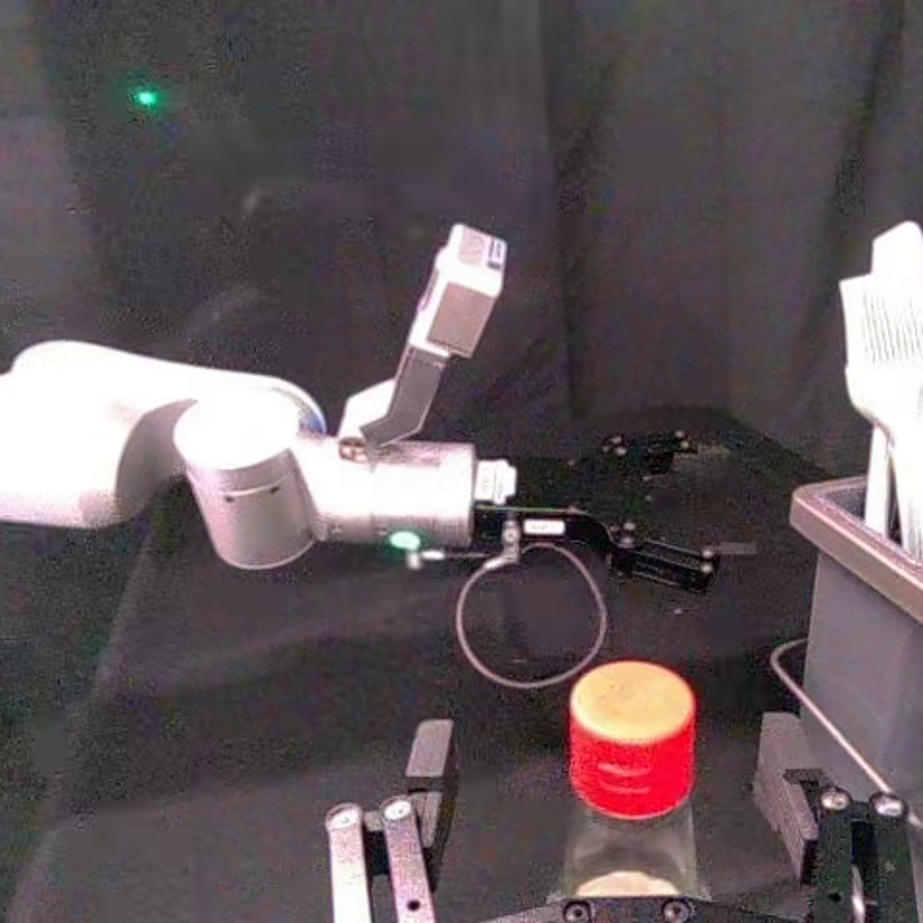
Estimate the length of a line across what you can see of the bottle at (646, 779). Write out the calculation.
Actual span ≈ 2.8 cm
Endpoints: (572, 779), (691, 779)
Span in the image = 691 − 572 = 119 px
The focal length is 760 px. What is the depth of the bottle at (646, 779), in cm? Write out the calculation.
Distance from the camera = focal length × actual span / span in the image = 760 × 2.8 / 119 = 17.9 cm
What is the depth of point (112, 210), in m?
0.69
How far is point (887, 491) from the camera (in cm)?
28.5
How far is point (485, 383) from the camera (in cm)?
82.2
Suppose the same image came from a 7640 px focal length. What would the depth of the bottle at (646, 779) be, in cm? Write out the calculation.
Distance from the camera = focal length × actual span / span in the image = 7640 × 2.8 / 119 = 179.8 cm
